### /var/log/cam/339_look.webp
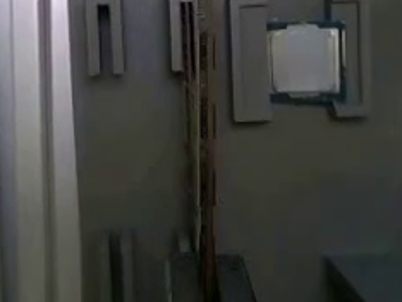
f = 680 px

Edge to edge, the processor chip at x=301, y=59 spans 33 mm.
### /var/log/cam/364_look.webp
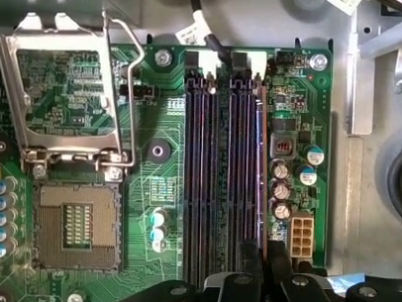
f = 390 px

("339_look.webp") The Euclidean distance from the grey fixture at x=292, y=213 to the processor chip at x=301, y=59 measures 74 mm.
